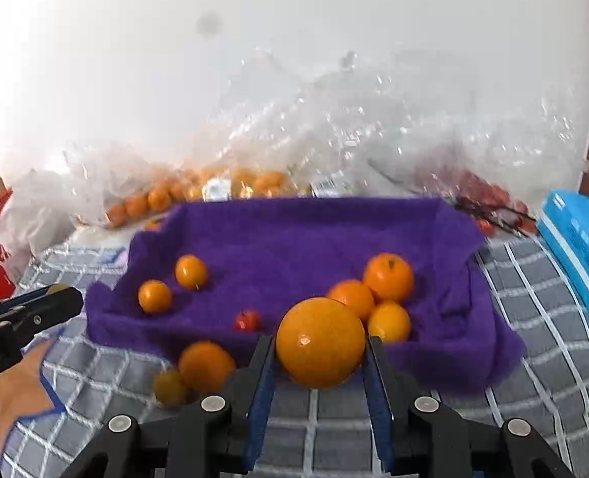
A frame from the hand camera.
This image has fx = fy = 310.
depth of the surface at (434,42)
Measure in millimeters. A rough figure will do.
About 364 mm

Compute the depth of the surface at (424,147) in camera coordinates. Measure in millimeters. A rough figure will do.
About 313 mm

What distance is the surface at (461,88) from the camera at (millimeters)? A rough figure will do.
About 392 mm

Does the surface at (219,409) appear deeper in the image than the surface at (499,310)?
No

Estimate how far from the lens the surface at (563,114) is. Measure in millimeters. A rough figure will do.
About 291 mm

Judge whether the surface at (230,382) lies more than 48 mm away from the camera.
Yes

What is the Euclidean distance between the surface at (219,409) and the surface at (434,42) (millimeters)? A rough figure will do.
About 499 mm

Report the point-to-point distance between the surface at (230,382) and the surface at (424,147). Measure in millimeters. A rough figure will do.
About 313 mm

